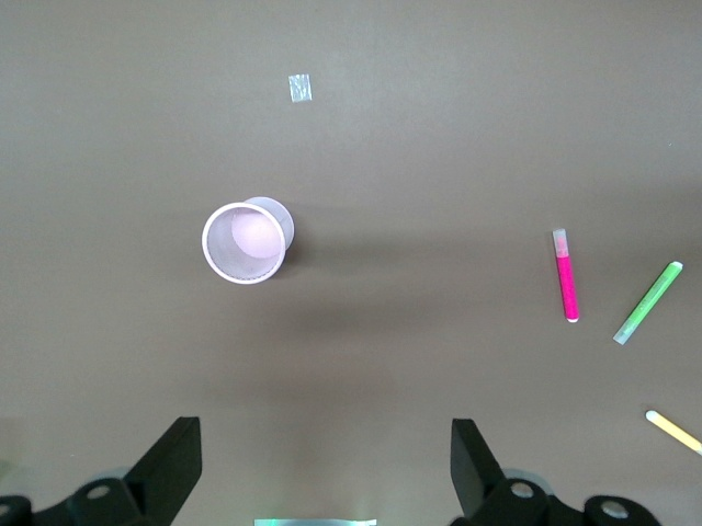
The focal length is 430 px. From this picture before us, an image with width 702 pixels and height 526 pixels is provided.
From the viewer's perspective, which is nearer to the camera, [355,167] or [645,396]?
[355,167]

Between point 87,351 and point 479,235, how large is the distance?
56.8 cm

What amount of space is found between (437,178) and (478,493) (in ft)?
1.507

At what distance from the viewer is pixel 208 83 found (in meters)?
0.505

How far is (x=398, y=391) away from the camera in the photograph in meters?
0.615

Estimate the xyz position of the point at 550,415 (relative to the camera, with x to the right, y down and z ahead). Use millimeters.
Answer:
(290, 220, 626)

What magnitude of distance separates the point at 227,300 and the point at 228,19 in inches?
13.61

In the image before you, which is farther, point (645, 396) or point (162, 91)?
point (645, 396)

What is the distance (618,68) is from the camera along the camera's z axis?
0.501m

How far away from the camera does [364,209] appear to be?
0.545m

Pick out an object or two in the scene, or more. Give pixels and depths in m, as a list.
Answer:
- pink marker (566,276): 0.562 m
- pink cup (247,242): 0.541 m

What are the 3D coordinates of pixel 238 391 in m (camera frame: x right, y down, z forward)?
(-0.168, 0.180, 0.615)

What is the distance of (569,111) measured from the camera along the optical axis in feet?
1.685

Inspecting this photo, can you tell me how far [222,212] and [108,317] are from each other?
0.271 meters

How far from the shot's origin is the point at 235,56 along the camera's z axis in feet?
1.631

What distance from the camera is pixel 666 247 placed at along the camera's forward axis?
558 millimetres

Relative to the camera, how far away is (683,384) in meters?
0.612
